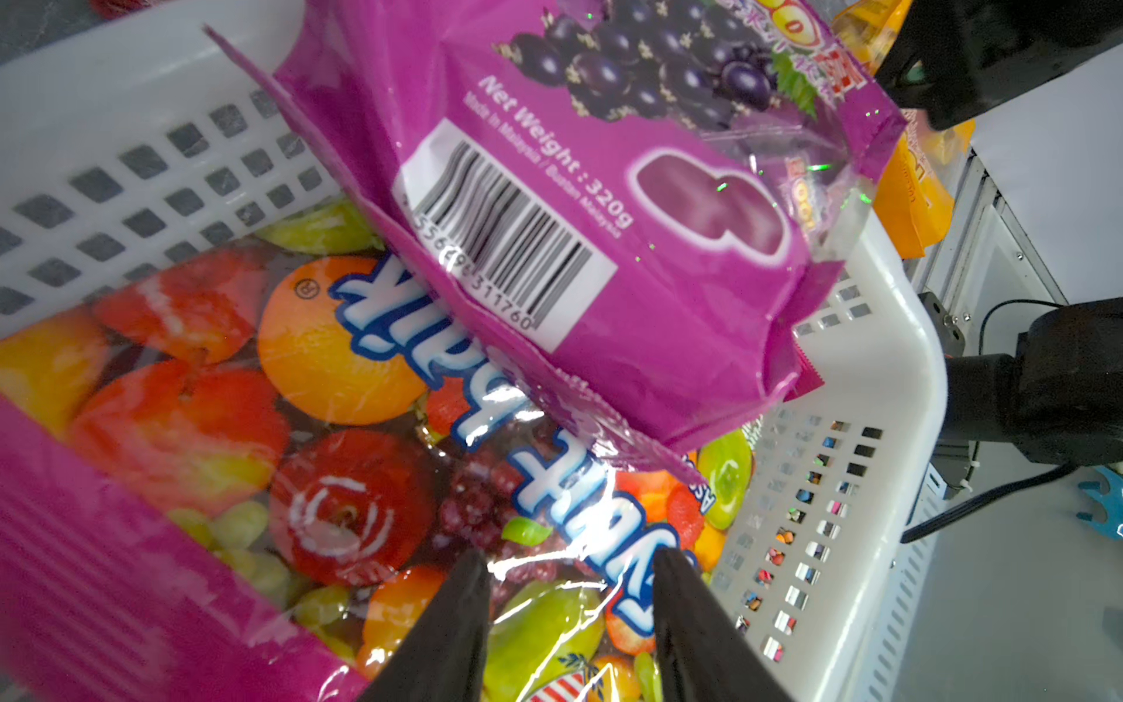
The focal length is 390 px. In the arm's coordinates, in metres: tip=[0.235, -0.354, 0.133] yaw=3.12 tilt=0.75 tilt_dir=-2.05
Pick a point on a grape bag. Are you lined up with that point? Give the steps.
Grape bag: pixel (607, 182)
Where the gripper would land if it went straight down: (524, 532)
Offset right in the picture ≈ -0.004 m
Offset up in the picture ≈ 0.078 m
Picture right, in the arm's axes = (cos(yaw), sin(yaw)) = (cos(3.12), sin(3.12)) = (-1.000, 0.022)
Picture up, in the arm's axes = (-sin(yaw), cos(yaw)) = (-0.022, -1.000)
Move = offset right × picture right + offset up × picture up = -0.004 × (-1.000, 0.022) + 0.078 × (-0.022, -1.000) = (0.002, -0.078) m
New position = tip + move = (0.235, -0.354) + (0.002, -0.078) = (0.237, -0.432) m
Length of the move = √(0.002² + (-0.078)²) = 0.078 m
Lined up (within 0.02 m)? 0.078 ≥ 0.02, so no
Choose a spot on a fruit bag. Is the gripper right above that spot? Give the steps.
Fruit bag: pixel (244, 426)
Where the gripper would land if it went straight down: (524, 532)
Offset right in the picture ≈ -0.078 m
Offset up in the picture ≈ 0.032 m
Picture right, in the arm's axes = (cos(yaw), sin(yaw)) = (cos(3.12), sin(3.12)) = (-1.000, 0.022)
Picture up, in the arm's axes = (-sin(yaw), cos(yaw)) = (-0.022, -1.000)
Move = offset right × picture right + offset up × picture up = -0.078 × (-1.000, 0.022) + 0.032 × (-0.022, -1.000) = (0.077, -0.034) m
New position = tip + move = (0.235, -0.354) + (0.077, -0.034) = (0.312, -0.388) m
Length of the move = √(0.077² + (-0.034)²) = 0.084 m
Lined up (within 0.02 m)? 0.084 ≥ 0.02, so no
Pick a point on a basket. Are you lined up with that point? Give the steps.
Basket: pixel (880, 377)
Where the gripper would land if it went straight down: (524, 532)
Offset right in the picture ≈ 0.183 m
Offset up in the picture ≈ 0.055 m
Picture right, in the arm's axes = (cos(yaw), sin(yaw)) = (cos(3.12), sin(3.12)) = (-1.000, 0.022)
Picture up, in the arm's axes = (-sin(yaw), cos(yaw)) = (-0.022, -1.000)
Move = offset right × picture right + offset up × picture up = 0.183 × (-1.000, 0.022) + 0.055 × (-0.022, -1.000) = (-0.184, -0.051) m
New position = tip + move = (0.235, -0.354) + (-0.184, -0.051) = (0.051, -0.405) m
Length of the move = √((-0.184)² + (-0.051)²) = 0.191 m
Lined up (within 0.02 m)? 0.191 ≥ 0.02, so no
